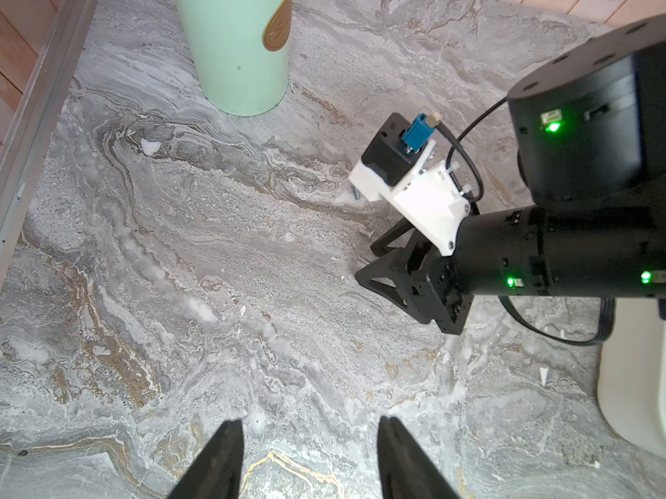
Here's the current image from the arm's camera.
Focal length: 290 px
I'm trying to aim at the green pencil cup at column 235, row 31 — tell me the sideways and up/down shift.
left: 2.5 in, then up: 5.6 in
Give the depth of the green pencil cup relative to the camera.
9.7 in
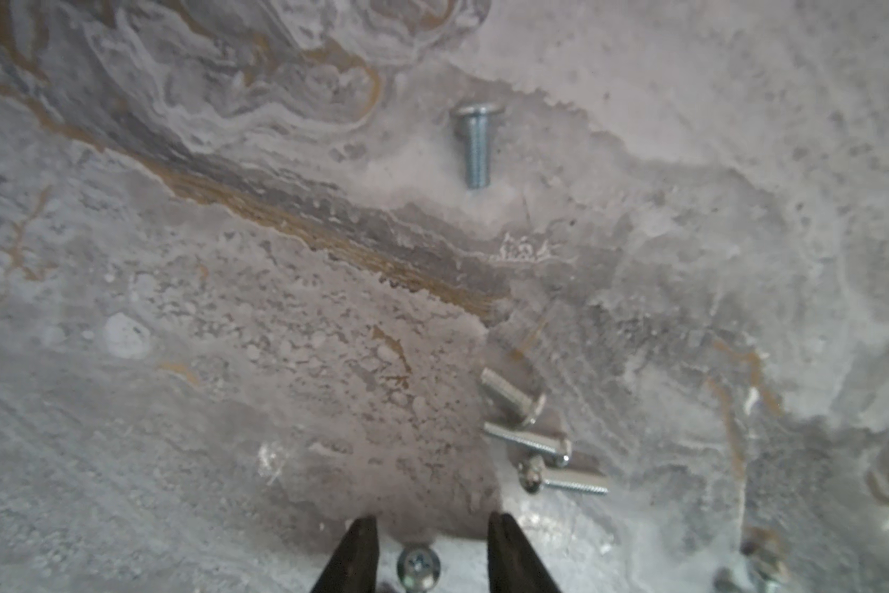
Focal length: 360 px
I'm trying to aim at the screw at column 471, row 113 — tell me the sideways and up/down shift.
right: 0.3 in, then up: 3.6 in
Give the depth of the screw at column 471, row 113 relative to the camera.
2.9 in
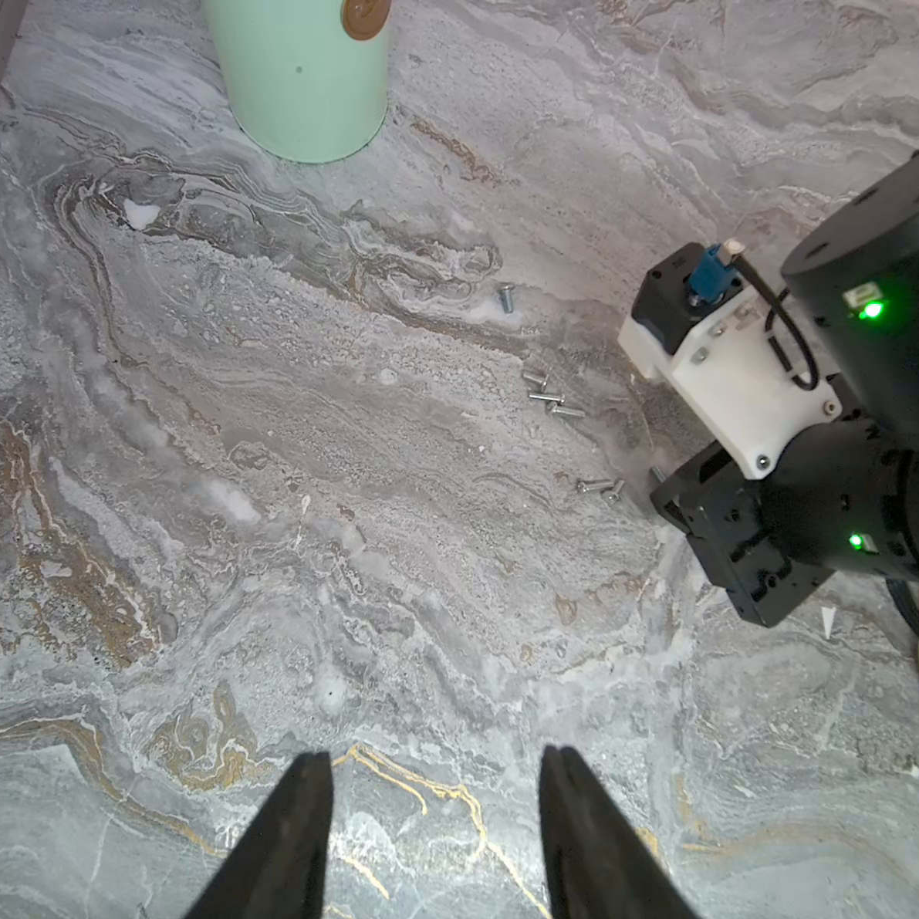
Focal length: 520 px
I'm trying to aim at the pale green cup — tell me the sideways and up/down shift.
left: 2.8 in, then up: 5.6 in
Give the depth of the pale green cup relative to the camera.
11.1 in
